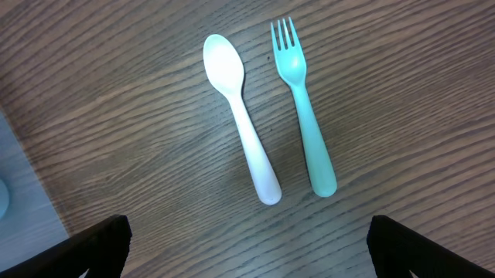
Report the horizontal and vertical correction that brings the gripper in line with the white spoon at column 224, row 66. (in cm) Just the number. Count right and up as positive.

[-1.9, 3.7]

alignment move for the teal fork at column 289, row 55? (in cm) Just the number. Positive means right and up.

[3.7, 4.6]

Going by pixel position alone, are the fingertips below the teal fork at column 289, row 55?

yes

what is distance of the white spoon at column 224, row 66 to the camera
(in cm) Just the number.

21.9

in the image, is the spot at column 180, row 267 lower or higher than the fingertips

lower

